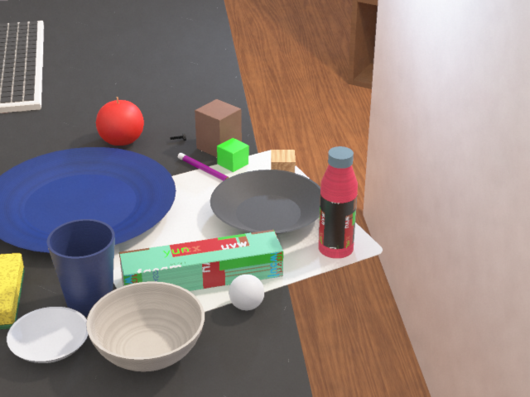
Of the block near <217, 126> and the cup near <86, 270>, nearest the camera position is the cup.
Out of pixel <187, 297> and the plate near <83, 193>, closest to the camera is pixel <187, 297>.
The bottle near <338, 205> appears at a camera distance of 1.09 meters.
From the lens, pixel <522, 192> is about 1.24 meters away.
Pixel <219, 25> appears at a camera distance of 1.78 meters.
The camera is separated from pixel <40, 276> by 1.11 meters.
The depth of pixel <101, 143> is 1.38 meters.
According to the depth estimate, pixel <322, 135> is 2.67 meters from the camera.
